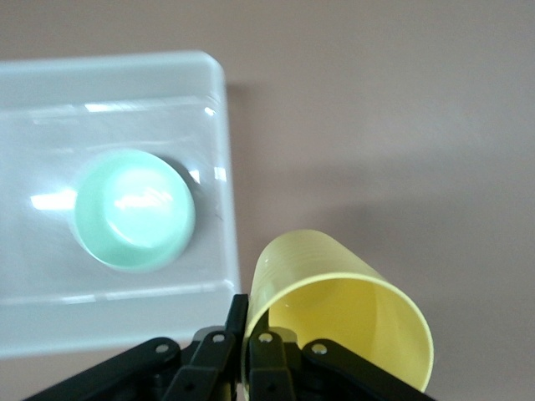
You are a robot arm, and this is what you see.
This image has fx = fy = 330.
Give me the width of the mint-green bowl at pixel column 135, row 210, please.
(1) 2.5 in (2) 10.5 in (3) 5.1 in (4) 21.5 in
3
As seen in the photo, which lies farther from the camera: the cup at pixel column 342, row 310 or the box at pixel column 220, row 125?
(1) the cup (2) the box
2
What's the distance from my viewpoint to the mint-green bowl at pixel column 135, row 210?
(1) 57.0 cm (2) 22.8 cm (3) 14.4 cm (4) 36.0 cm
4
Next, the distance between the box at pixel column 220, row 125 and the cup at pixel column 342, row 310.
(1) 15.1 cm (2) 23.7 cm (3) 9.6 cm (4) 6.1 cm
2
